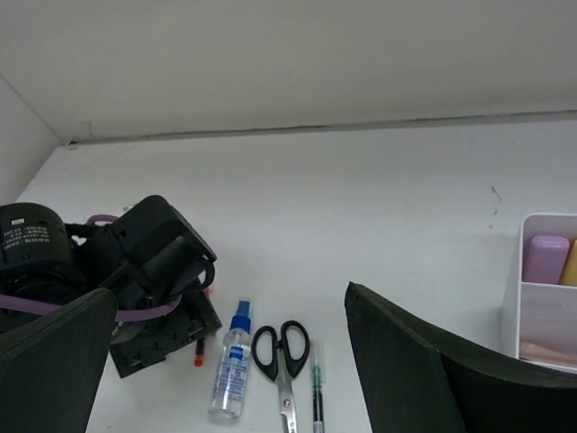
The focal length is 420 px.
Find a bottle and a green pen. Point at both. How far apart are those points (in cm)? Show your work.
Bottle: pixel (234, 365), depth ≈ 42.8 cm
Green pen: pixel (317, 359), depth ≈ 42.8 cm
Gap across the image ≈ 8.7 cm
Depth gap = 42.8 − 42.8 = 0.0 cm
Straight-line distance = √(gap across the image² + depth gap²) = √(8.7² + 0.0²) = 8.7 cm
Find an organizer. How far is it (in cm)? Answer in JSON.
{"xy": [538, 315], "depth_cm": 31.5}
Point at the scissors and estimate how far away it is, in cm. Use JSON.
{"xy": [280, 370], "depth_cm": 43.2}
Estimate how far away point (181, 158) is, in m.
0.719
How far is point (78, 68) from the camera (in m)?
0.735
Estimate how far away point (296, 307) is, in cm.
47.3
